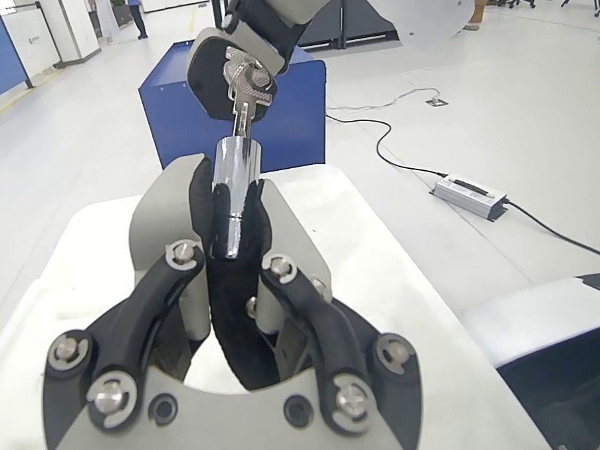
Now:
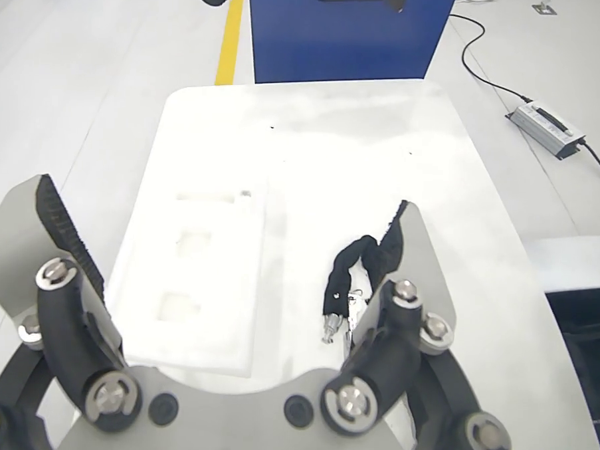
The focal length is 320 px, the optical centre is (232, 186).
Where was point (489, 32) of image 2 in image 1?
[395, 128]
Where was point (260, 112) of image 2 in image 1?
hidden
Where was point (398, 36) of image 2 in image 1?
[287, 130]
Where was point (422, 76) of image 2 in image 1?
[322, 161]
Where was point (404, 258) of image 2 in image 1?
moved
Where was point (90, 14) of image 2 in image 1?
[37, 159]
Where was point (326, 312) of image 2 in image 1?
hidden
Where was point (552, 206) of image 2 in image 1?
[502, 267]
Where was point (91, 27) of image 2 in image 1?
[37, 170]
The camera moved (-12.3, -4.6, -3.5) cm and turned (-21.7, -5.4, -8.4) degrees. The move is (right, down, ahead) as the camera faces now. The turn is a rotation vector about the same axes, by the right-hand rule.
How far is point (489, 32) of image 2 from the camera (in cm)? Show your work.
Match in image 1: (395, 128)
Lens distortion: too large to triangulate
Estimated depth ~ 176.6 cm
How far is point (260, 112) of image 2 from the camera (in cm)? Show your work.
Match in image 1: hidden, so can't triangulate
Estimated depth ~ 66.4 cm
